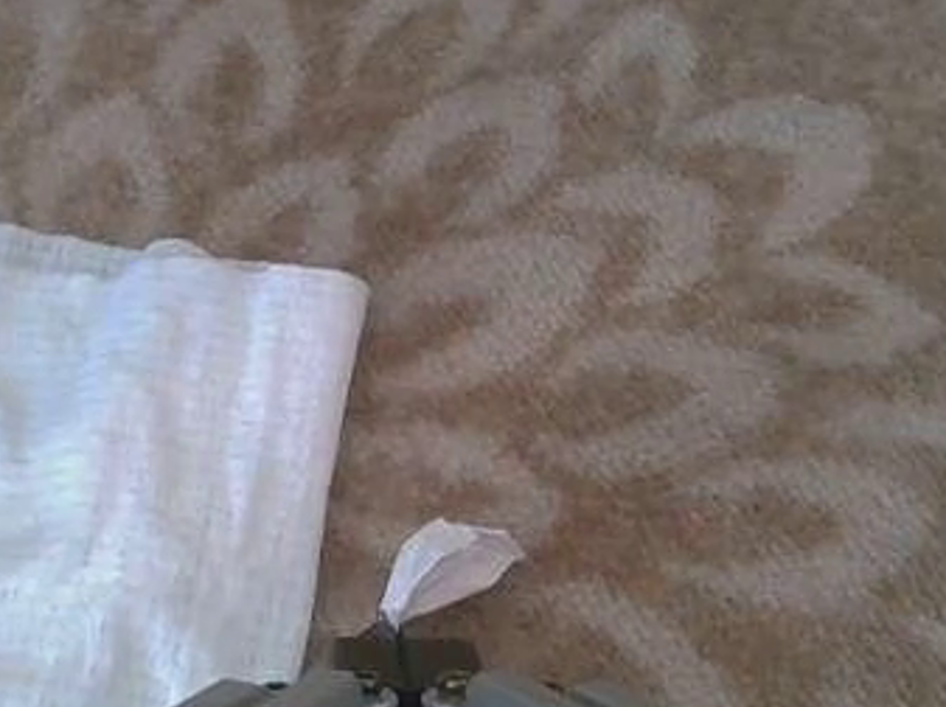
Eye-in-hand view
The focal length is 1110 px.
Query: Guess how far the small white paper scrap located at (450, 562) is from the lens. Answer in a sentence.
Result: In this image, the depth of the small white paper scrap located at (450, 562) is roughly 23.7cm.
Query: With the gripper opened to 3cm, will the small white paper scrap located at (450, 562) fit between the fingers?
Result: yes
